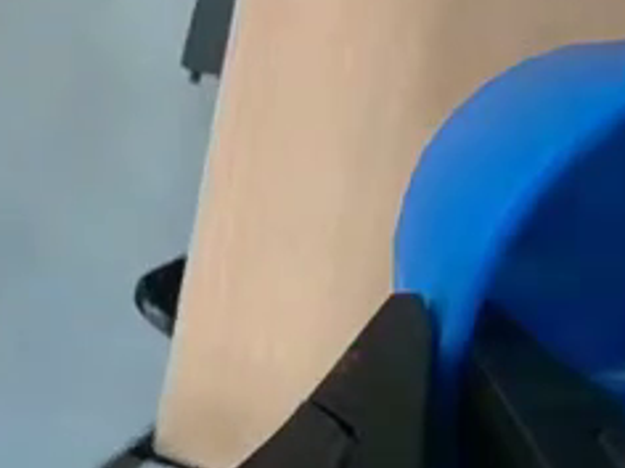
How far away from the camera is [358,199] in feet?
0.75

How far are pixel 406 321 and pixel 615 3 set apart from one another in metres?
0.14

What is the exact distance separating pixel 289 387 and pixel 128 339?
112.8cm

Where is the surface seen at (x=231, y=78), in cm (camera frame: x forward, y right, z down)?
(23.8, -2.2, -4.3)

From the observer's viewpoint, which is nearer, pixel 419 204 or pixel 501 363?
pixel 501 363

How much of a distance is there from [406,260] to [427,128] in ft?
0.34

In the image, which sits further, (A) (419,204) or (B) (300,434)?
(A) (419,204)

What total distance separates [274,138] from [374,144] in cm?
2.9

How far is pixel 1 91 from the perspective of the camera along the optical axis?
4.404ft

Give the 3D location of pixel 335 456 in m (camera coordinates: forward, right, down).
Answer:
(0.066, 0.002, 0.017)

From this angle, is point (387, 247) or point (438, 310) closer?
point (438, 310)

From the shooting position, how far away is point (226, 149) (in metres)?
0.24

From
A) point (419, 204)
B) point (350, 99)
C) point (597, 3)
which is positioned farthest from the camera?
point (350, 99)

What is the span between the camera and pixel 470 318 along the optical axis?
0.293ft

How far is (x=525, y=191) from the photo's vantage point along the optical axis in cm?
9.1

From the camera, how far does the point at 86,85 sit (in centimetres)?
129.9

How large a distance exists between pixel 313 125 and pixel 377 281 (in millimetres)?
45

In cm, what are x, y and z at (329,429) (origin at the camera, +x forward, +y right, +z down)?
(7.0, 0.2, 1.6)

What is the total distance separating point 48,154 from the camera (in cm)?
133.2

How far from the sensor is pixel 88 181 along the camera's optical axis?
4.326 feet

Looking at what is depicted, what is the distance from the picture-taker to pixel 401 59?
22.0 centimetres

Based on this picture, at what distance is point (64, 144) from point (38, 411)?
0.42m

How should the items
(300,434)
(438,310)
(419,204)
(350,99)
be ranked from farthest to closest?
(350,99)
(419,204)
(438,310)
(300,434)
